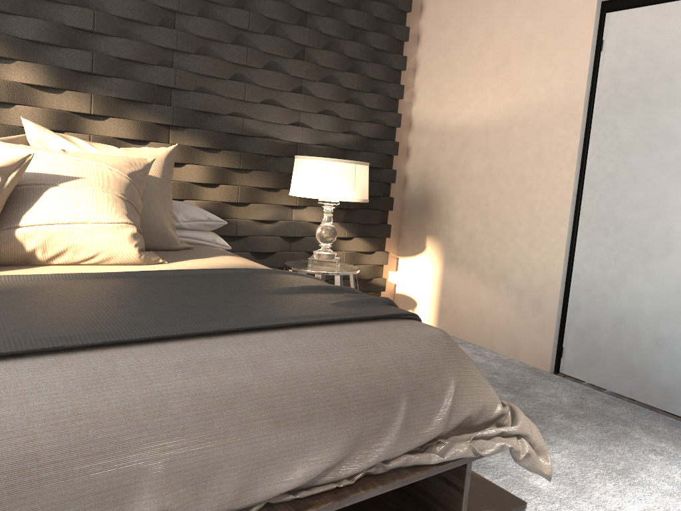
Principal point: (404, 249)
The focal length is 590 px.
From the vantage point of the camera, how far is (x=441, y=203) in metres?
4.10

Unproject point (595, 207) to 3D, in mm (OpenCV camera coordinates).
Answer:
(1055, -231, 3237)

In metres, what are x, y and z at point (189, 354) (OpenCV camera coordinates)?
(-0.49, 0.24, 1.33)

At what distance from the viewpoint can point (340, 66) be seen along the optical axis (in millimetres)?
3784

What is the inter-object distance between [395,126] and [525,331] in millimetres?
1704

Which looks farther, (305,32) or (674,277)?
(305,32)

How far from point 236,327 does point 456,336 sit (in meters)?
2.66

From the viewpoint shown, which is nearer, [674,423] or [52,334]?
[52,334]

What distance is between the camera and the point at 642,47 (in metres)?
3.03

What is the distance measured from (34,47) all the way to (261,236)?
4.90 feet

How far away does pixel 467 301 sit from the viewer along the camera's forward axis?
391 centimetres

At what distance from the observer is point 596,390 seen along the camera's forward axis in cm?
317

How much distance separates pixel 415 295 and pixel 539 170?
137 cm

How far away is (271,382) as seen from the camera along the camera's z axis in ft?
4.41

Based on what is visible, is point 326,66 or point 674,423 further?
point 326,66

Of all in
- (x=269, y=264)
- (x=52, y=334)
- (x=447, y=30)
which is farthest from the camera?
(x=447, y=30)

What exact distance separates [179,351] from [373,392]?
48 centimetres

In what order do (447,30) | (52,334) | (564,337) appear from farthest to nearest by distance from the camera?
(447,30) → (564,337) → (52,334)

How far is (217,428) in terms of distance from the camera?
3.97 feet

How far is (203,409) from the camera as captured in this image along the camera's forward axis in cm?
121

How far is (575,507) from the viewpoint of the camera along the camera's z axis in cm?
195

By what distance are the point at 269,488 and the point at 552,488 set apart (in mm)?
1171

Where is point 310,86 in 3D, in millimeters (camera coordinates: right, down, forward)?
(-594, -1035, 3704)
